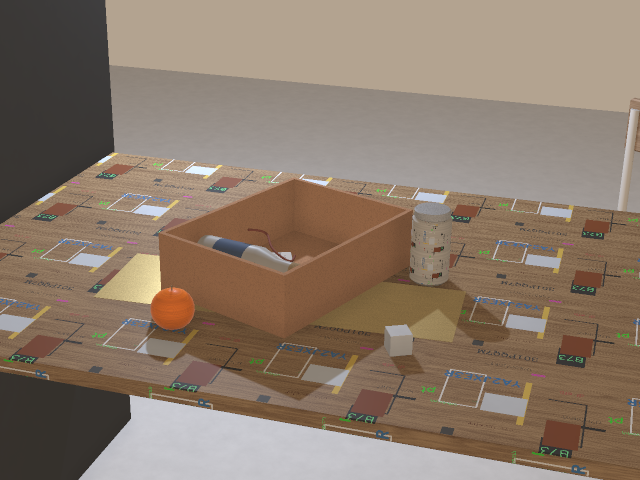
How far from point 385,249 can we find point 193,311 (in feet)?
1.339

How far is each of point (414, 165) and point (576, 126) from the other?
119.1 cm

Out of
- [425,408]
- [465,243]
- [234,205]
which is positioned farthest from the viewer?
[465,243]

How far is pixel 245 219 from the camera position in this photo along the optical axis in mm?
2160

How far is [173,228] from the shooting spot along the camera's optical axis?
1.996 meters

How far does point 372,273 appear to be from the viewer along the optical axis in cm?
204.1

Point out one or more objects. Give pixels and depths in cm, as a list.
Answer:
- jar [430, 244]: 202.1 cm

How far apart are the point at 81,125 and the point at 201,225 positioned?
705 millimetres

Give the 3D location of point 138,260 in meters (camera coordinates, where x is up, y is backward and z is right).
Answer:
(-0.041, -2.153, -0.365)

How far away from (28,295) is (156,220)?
0.427 metres

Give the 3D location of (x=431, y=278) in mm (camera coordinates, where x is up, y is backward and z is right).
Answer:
(-74, -2048, 213)

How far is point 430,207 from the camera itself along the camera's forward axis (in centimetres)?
203.9

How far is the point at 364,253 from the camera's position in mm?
1999

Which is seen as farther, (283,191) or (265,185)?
(265,185)

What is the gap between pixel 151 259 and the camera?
2.158 m

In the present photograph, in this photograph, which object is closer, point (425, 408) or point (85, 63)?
point (425, 408)

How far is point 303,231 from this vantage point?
7.510 ft

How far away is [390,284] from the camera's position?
81.36 inches
